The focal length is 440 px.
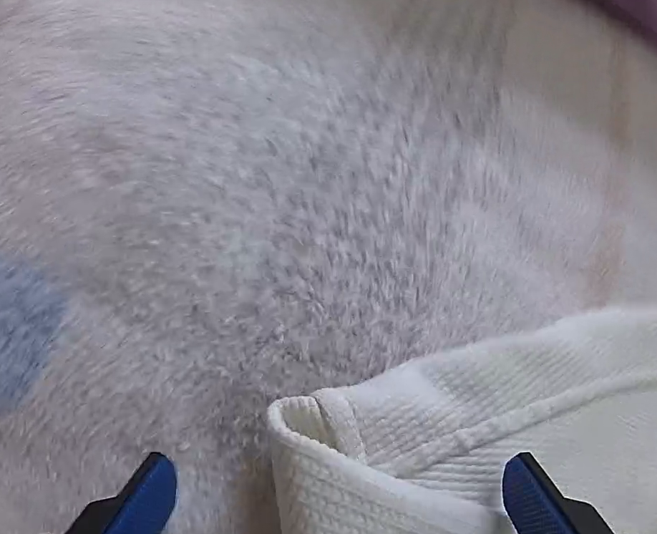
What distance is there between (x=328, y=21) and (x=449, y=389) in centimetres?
13.0

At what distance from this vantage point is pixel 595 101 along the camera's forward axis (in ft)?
0.486

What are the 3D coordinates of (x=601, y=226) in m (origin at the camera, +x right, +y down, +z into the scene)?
(0.095, -0.018, 0.132)

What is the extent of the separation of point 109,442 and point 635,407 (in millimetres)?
167

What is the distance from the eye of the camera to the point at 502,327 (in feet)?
0.386

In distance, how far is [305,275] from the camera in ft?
0.379

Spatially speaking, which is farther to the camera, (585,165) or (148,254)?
(585,165)

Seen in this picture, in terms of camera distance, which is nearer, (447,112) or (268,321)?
(268,321)

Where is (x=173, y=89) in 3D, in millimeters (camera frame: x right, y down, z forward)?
(-49, -59, 126)

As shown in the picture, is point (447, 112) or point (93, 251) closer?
point (93, 251)

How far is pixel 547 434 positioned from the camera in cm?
11.1

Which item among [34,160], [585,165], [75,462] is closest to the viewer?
[75,462]

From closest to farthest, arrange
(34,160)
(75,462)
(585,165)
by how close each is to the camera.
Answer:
1. (75,462)
2. (34,160)
3. (585,165)

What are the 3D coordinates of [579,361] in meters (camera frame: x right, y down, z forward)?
(0.078, 0.027, 0.118)

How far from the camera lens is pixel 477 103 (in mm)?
137

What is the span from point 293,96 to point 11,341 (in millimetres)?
112

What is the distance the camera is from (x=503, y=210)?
128 mm

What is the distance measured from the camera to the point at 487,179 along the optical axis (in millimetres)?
130

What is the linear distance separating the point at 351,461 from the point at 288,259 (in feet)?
0.179

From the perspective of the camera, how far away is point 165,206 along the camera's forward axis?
116 mm

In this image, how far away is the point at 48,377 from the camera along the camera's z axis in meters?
0.100

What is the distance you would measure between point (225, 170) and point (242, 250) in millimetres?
25

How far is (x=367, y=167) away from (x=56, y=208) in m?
0.093
